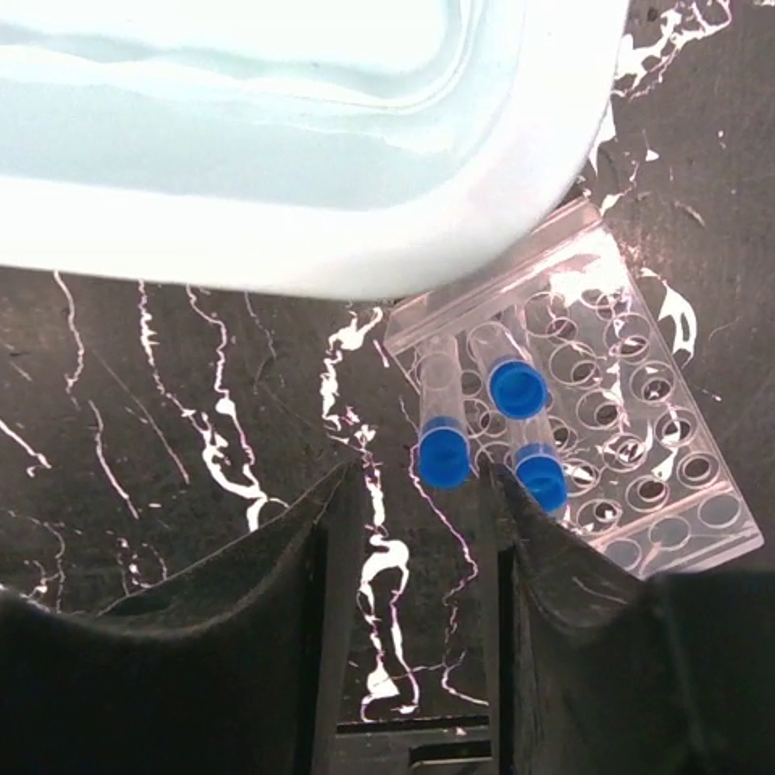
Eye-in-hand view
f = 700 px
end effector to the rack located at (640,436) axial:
75 millimetres.
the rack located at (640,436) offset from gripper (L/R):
80 millimetres to the right.
